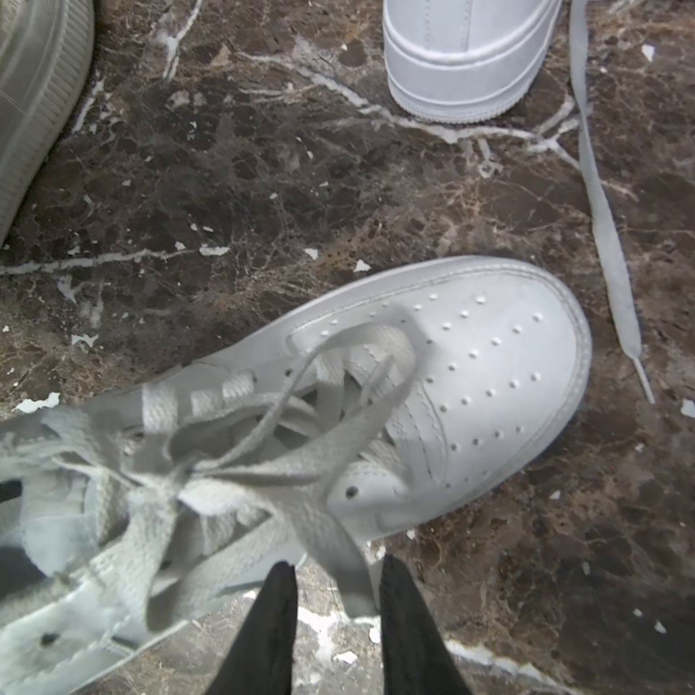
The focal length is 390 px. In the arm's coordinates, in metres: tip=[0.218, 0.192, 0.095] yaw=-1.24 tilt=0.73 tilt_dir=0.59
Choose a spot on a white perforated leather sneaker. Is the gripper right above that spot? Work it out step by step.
White perforated leather sneaker: pixel (486, 386)
Where the gripper would land: (333, 579)
Error right in the picture ≈ 0.046 m
Error up in the picture ≈ 0.052 m
Picture right, in the arm's axes = (cos(yaw), sin(yaw)) = (cos(-1.24), sin(-1.24)) = (0.325, -0.946)
Picture up, in the arm's axes = (-sin(yaw), cos(yaw)) = (0.946, 0.325)
Move = error right · picture right + error up · picture up = 0.046 · (0.325, -0.946) + 0.052 · (0.946, 0.325) = (0.064, -0.027) m
Target = tip + move = (0.218, 0.192) + (0.064, -0.027) = (0.282, 0.165) m
Distance to move = √(0.064² + (-0.027)²) = 0.069 m
Lined up (within 0.02 m)? 0.069 ≥ 0.02, so no
